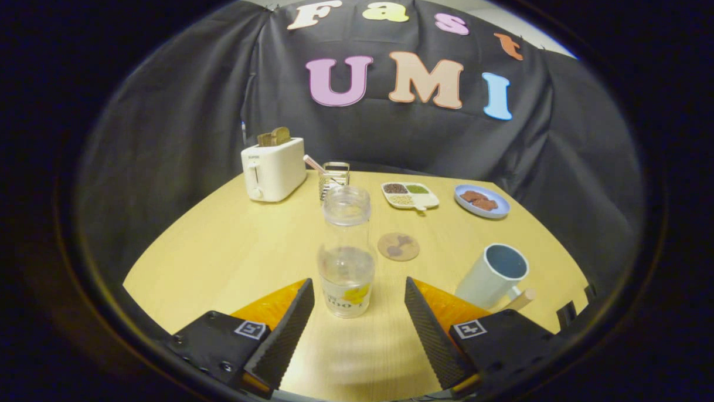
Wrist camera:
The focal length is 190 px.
Query: Give the depth of the bottle located at (346, 253) relative to the camera. Roughly is fine. Reply in plain English.
Result: The bottle located at (346, 253) appears at a camera distance of 16 centimetres.
Query: I'd like the distance from the camera to the cup located at (494, 275). Roughly is fine. Reply in plain English.
Result: Seen from the camera, the cup located at (494, 275) lies at a depth of 17 centimetres.
Query: whats closer to the camera point (486, 95) or the coaster located at (398, 246)
Reply in plain English.
Result: Comparing point (486, 95) and the coaster located at (398, 246), the smaller distance from the camera belongs to the coaster located at (398, 246).
